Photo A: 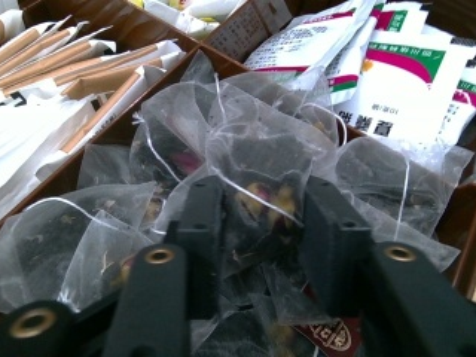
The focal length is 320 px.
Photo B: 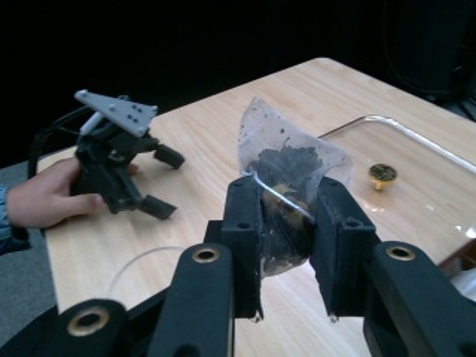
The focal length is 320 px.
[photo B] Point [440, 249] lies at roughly 12.8in from the camera.
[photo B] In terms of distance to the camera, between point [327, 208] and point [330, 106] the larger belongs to point [330, 106].
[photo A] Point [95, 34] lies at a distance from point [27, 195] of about 3.7in.
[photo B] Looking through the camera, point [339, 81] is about 24.2in away.
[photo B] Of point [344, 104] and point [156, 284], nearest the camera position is point [156, 284].
